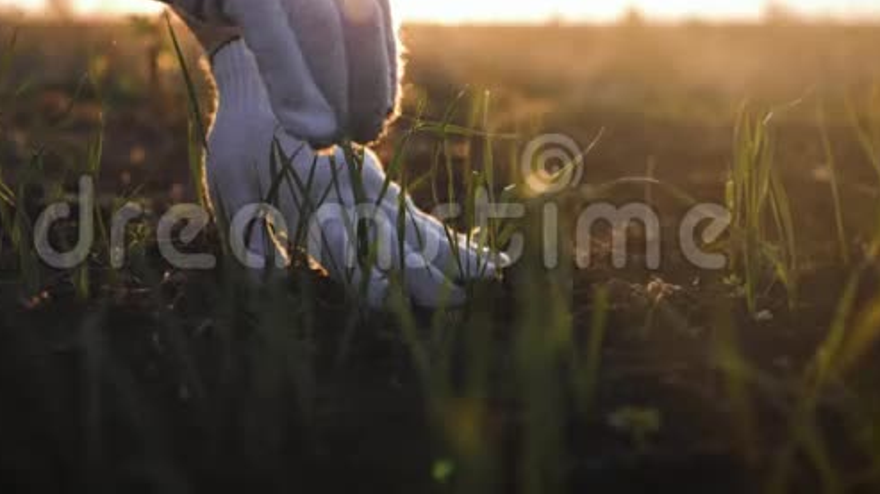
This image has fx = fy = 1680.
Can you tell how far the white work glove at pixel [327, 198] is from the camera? The distance between the lens and the white work glove at pixel [327, 198] is 0.942 meters.
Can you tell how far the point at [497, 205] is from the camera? The distance between the lens and the point at [497, 205] is 0.909 meters.
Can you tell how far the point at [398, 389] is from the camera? The distance between the lens and the point at [398, 389] is 0.795 meters.
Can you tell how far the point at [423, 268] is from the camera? The distance between the lens and the point at [423, 268] is 0.891 meters.
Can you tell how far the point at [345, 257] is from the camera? The distance between the lens and the point at [345, 257] is 0.908 meters.
